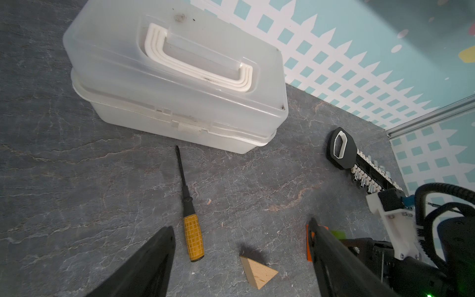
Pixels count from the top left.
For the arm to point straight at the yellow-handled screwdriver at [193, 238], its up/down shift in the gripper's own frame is 12.1 centimetres down.
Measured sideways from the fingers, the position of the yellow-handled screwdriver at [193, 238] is 6.3 centimetres to the left.
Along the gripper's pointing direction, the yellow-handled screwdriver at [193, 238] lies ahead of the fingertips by 8.5 centimetres.
